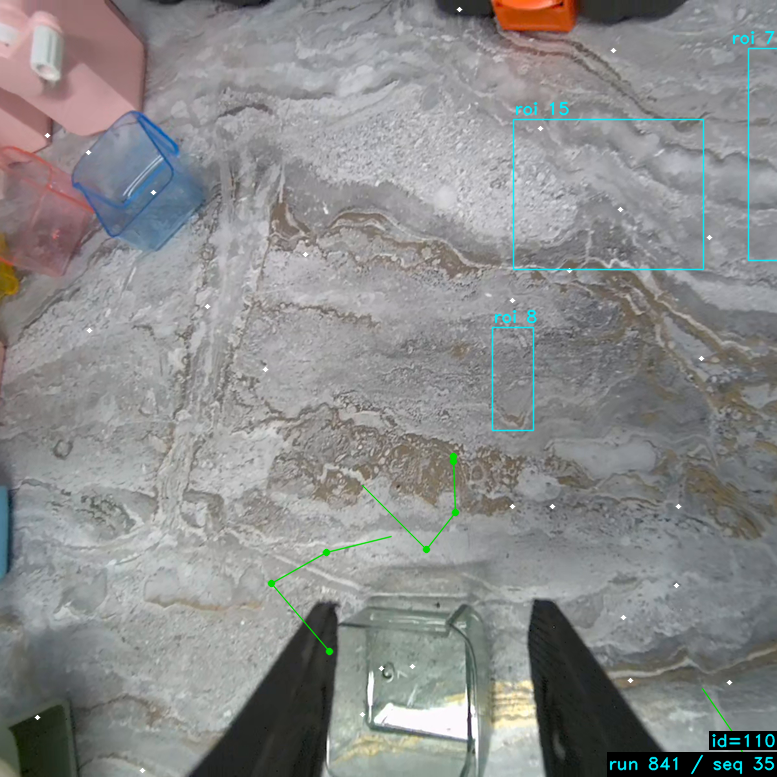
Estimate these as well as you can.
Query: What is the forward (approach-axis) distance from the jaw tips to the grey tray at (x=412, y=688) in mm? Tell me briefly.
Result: 46 millimetres or so.
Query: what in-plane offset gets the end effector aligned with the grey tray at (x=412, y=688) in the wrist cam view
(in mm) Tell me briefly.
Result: Approximately 11 millimetres to the left and 100 millimetres down.
